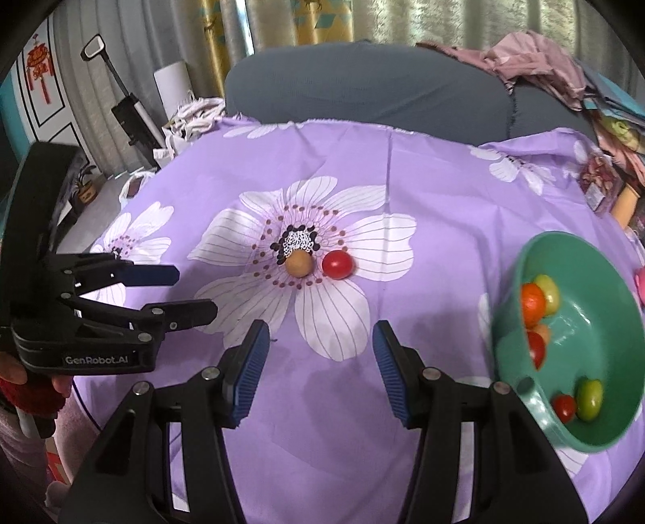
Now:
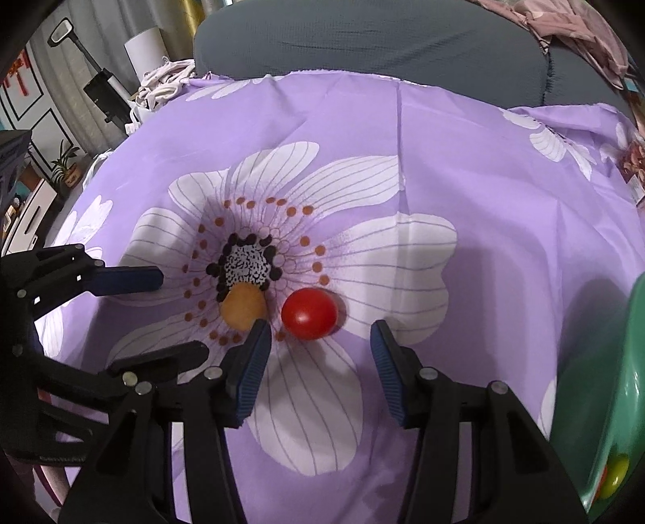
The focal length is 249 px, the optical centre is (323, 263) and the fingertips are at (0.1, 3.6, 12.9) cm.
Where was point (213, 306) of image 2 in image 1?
[275, 267]
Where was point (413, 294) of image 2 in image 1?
[392, 253]
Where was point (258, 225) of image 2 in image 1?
[306, 220]
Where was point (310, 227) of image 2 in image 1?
[336, 221]
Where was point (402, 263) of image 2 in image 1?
[386, 237]
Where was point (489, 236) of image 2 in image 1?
[439, 225]
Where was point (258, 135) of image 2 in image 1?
[295, 171]
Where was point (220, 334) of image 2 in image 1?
[280, 282]
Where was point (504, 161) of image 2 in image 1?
[462, 186]
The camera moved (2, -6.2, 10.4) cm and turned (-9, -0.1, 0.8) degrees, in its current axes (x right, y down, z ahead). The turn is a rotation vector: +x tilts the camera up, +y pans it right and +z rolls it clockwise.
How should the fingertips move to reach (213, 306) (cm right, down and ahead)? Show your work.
In image 1: (275, 267)
Lens distortion: small
With the camera's turn undone = (275, 267) rotated by (9, 0.1, -0.8) degrees = (275, 228)
Shift in y = 228 - 306 = -78 px
Pixels from centre = 228 - 263 = -35 px
Depth = (focal length * move down - pixels from centre * move ahead) / shift = (249 * (-6.2) - (-35) * 10.4) / (-78) = (-1543.8 - (-364)) / (-78) = -1179.8 / (-78) = 15.1 cm
Right of the camera ~ -7.3 cm
Down from the camera ~ 2.8 cm
Offset = (right, down, depth) - fingertips = (-7.3, 2.8, 15.1) - (0.1, 3.6, 12.9) = (-7.4, -0.8, 2.2) cm
Would the fingertips close on that exact spot? no
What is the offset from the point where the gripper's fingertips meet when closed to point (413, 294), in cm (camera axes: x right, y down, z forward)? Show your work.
In image 1: (392, 253)
Lens distortion: small
With the camera's turn undone = (392, 253) rotated by (9, 0.1, -0.8) degrees = (393, 212)
Shift in y = 212 - 294 = -82 px
Pixels from centre = 212 - 263 = -51 px
Depth = (focal length * move down - pixels from centre * move ahead) / shift = (249 * (-6.2) - (-51) * 10.4) / (-82) = (-1543.8 - (-530.4)) / (-82) = -1013.4 / (-82) = 12.4 cm
Right of the camera ~ 4.7 cm
Down from the camera ~ 1.6 cm
Offset = (right, down, depth) - fingertips = (4.7, 1.6, 12.4) - (0.1, 3.6, 12.9) = (4.6, -2.0, -0.5) cm
Would the fingertips close on that exact spot? no
